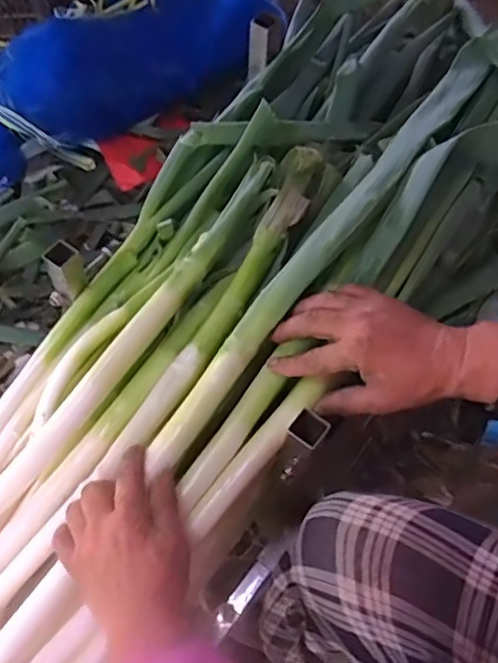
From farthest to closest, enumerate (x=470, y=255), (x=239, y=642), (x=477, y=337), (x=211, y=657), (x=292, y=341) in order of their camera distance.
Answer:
(x=239, y=642) → (x=470, y=255) → (x=292, y=341) → (x=477, y=337) → (x=211, y=657)

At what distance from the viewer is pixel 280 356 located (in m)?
0.503

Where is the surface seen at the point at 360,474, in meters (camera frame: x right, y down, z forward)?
(0.162, 0.215, 0.902)

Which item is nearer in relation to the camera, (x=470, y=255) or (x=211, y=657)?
(x=211, y=657)

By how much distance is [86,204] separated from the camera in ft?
3.683

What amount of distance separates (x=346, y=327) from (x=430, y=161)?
0.566ft

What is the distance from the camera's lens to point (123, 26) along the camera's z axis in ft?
4.349

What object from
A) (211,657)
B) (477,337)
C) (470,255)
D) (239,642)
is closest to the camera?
(211,657)

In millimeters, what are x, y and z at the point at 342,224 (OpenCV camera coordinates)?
(77, -89, 513)

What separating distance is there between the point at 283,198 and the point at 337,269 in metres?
0.087

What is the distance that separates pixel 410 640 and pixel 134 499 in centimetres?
20.6

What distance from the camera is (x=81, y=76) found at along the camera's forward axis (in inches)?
51.65

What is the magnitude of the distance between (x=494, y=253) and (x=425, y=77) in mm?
264

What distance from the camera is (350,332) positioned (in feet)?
1.497

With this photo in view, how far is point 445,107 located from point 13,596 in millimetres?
577

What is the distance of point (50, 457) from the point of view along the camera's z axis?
0.522 meters

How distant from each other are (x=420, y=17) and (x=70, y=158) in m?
0.700

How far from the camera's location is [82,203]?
112.9 cm

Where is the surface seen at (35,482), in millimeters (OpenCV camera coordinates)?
(-195, 138, 514)

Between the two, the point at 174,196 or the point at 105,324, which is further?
the point at 174,196

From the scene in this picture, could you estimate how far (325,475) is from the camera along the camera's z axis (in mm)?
901

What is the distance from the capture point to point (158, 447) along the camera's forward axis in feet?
1.573

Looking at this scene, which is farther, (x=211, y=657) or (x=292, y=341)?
(x=292, y=341)
